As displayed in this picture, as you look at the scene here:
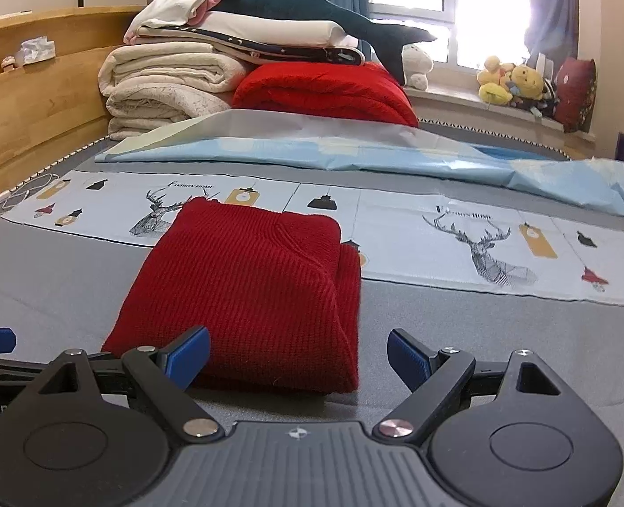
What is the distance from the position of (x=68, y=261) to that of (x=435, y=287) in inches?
25.20

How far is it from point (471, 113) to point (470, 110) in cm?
1.4

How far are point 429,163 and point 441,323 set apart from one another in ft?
1.87

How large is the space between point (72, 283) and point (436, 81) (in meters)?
1.79

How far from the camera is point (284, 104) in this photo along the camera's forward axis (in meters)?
0.96

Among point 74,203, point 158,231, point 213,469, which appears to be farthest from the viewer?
point 74,203

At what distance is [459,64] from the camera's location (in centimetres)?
197.6

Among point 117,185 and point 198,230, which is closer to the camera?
point 198,230

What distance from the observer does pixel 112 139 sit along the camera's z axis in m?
1.17

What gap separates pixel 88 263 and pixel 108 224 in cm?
14.1

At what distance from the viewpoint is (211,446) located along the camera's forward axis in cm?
5.2

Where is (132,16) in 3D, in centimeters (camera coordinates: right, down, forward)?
(-87.3, -117.9, 115.3)

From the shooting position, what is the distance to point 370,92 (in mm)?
900

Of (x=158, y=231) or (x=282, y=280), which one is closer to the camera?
(x=282, y=280)

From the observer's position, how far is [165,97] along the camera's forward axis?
1.00 m

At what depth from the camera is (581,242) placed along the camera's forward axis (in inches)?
22.91

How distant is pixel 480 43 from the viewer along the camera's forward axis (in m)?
1.81

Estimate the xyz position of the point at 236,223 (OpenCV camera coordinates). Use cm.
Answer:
(-9.9, -3.9, 43.2)

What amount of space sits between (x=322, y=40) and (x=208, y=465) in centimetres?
113.9

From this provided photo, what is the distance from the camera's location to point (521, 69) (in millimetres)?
1210

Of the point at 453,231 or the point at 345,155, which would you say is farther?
the point at 345,155

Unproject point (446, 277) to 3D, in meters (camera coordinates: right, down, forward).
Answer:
(0.207, 0.036, 0.482)

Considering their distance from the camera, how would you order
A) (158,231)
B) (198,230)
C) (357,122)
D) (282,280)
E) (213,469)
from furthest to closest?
(357,122), (158,231), (198,230), (282,280), (213,469)
